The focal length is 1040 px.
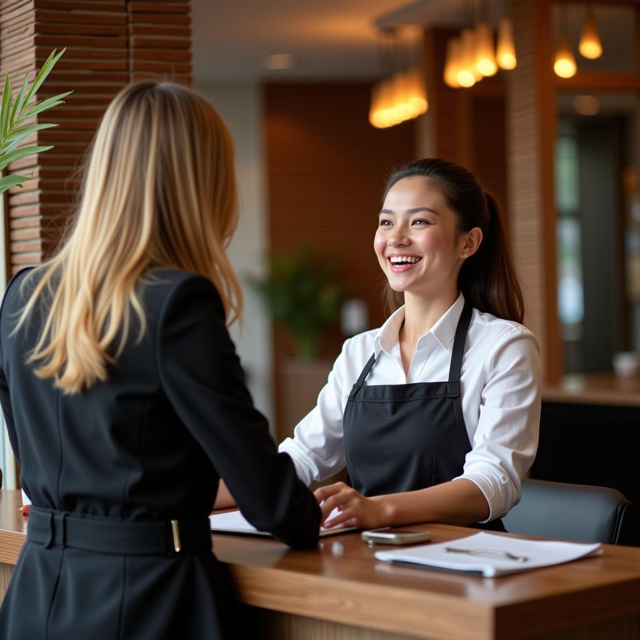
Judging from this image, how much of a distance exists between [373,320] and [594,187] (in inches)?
145

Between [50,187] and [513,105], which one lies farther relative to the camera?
[513,105]

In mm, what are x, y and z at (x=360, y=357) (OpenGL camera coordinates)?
(103, -95, -2625)

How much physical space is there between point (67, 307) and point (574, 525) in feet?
4.55

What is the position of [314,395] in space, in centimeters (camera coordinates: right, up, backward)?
(-6, -72, -1005)

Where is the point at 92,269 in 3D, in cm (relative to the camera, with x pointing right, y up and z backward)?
(-35, 8, -161)

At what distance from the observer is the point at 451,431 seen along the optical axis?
2.37 m

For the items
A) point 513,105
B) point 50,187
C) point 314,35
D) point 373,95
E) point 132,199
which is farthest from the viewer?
point 373,95

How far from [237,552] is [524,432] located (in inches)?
29.4

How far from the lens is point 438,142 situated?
8.33 meters

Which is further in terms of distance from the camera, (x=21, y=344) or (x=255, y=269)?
(x=255, y=269)

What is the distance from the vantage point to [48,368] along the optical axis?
163cm

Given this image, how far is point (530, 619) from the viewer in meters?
1.47

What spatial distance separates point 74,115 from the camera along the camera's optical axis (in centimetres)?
341

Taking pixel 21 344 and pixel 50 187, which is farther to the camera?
pixel 50 187

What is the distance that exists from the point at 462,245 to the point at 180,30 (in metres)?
1.51

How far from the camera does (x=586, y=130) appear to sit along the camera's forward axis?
12945mm

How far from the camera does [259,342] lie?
36.0 feet

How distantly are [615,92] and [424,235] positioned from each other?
205 inches

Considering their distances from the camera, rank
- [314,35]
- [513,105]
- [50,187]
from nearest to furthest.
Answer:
[50,187] < [513,105] < [314,35]

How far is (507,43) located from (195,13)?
2.88m

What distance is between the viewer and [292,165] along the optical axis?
36.3 ft

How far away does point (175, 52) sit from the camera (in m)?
3.55
